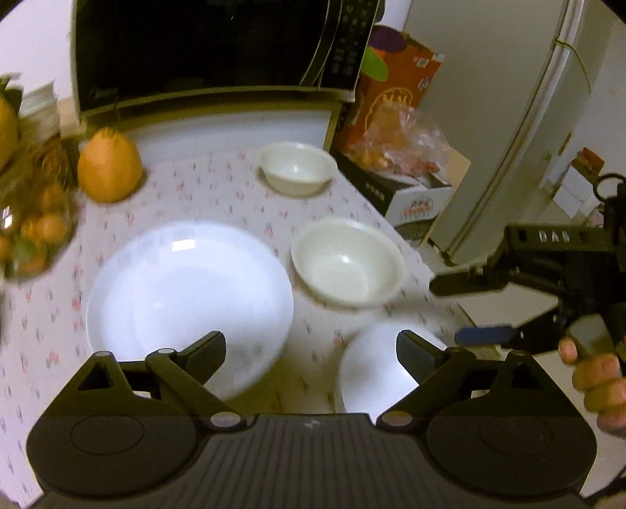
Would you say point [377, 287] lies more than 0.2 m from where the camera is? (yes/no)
yes
